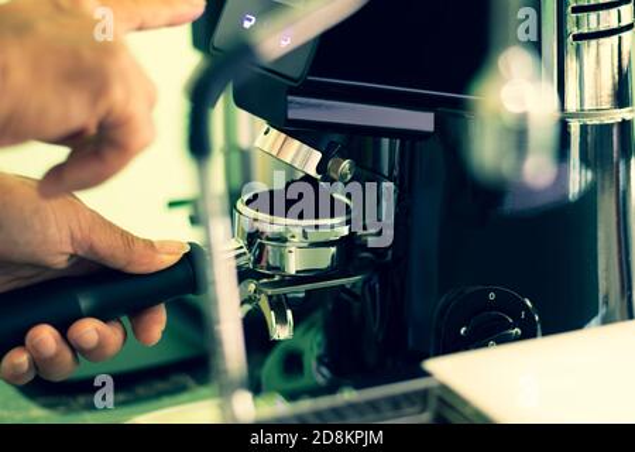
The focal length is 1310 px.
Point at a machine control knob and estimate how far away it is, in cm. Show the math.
Position in the image: (483, 319)
Edge pixels: (435, 326), (535, 312)
Size in the image = sqrt((535 - 435)**2 + (326 - 312)**2) = 101 px
True size ~ 6.5 cm
Distance from the camera = focal length * true size / size in the image = 1310 * 6.5 / 101 = 84.3 cm
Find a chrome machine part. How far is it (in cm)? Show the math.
Position in the image: (291, 242)
Edge pixels: (234, 235), (345, 247)
Size in the image = sqrt((345 - 234)**2 + (247 - 235)**2) = 112 px
True size ~ 6.8 cm
Distance from the camera = focal length * true size / size in the image = 1310 * 6.8 / 112 = 79.5 cm
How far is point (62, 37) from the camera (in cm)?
72.1
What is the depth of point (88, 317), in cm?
80.1
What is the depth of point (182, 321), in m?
1.100
